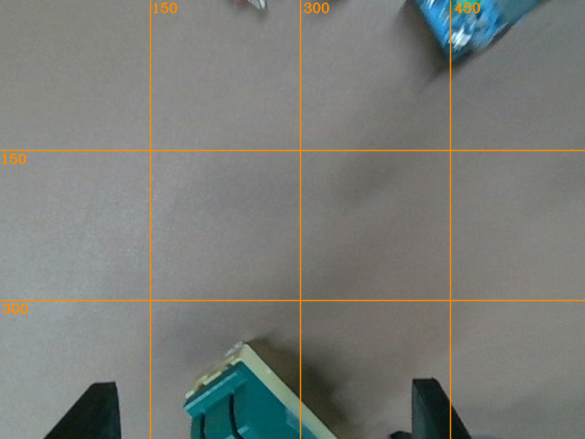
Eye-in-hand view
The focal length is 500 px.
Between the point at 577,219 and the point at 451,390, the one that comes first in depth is the point at 577,219.
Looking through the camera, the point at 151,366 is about 30 cm away.
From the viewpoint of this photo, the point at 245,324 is 28 cm away.
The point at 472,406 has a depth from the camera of 28 cm.
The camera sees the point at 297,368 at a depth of 29 cm.
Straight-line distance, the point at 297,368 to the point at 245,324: 4 cm.
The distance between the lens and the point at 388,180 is 24 cm.
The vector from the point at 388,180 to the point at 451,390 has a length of 13 cm.
